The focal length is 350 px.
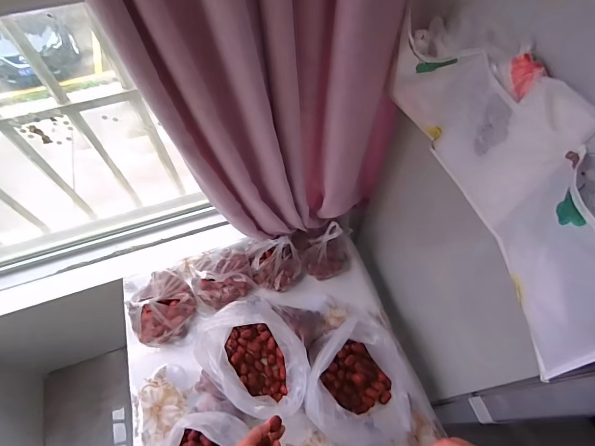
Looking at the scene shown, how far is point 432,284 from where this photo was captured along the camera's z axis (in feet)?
2.758

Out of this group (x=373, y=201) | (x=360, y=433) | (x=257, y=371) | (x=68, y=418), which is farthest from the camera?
(x=68, y=418)

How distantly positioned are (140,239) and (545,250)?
0.922 m

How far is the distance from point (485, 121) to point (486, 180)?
0.262 ft

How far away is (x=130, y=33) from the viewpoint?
365 millimetres

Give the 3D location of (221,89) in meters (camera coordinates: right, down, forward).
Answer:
(-0.106, -0.186, 0.481)

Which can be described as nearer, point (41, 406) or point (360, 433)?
point (360, 433)

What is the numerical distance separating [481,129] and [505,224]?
125 millimetres

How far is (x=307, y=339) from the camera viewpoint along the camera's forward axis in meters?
0.786

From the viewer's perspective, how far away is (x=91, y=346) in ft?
4.722

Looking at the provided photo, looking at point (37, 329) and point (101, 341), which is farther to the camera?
point (101, 341)

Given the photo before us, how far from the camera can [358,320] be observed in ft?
2.334

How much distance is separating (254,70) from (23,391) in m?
1.354

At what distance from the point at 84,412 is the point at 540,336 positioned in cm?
139.3

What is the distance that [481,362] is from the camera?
74.3 cm

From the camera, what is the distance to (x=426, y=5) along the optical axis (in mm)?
472

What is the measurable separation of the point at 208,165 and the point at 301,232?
0.400 meters

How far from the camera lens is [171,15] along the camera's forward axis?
0.372 m

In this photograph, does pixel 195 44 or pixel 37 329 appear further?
pixel 37 329

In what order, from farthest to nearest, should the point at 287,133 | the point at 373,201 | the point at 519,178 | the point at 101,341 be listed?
the point at 101,341
the point at 373,201
the point at 287,133
the point at 519,178

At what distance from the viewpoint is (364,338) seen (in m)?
0.728

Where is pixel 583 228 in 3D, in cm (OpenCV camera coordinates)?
(24.5, 0.4, 29.7)

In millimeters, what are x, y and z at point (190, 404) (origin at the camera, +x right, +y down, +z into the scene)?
(-232, 395, 753)
